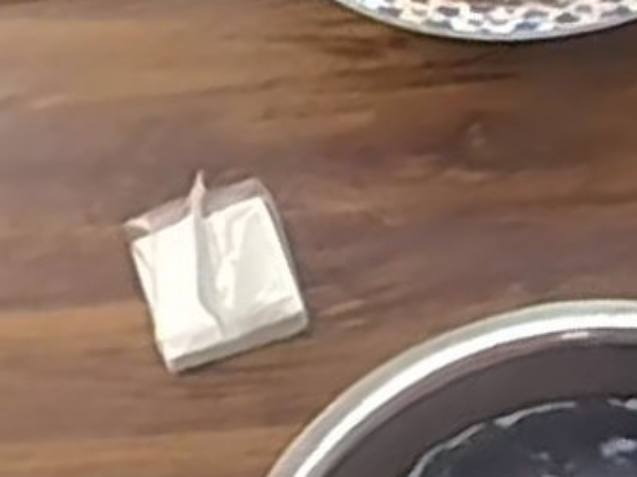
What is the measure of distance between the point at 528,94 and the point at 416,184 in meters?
0.10

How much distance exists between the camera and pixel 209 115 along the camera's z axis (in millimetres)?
982

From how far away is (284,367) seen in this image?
87.2cm

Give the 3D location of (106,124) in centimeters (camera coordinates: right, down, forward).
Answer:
(-13.9, -7.5, 98.8)

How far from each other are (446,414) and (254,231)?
7.28 inches

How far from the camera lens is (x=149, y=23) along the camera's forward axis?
1.03 meters

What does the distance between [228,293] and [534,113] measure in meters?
0.24

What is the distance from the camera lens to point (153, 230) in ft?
2.96

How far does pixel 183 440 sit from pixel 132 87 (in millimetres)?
264

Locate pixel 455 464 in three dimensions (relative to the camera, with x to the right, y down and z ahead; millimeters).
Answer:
(71, 117, 744)

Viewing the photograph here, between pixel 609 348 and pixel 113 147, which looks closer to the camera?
pixel 609 348

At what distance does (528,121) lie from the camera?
3.104ft

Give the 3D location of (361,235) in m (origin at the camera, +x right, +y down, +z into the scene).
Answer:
(0.028, -0.002, 0.916)

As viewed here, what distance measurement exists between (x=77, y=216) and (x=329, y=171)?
0.16m

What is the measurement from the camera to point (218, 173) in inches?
37.56

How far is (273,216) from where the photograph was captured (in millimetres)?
904

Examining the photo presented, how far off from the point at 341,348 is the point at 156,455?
12.3 centimetres

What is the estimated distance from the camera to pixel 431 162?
3.087ft

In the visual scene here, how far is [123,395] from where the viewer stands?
884mm
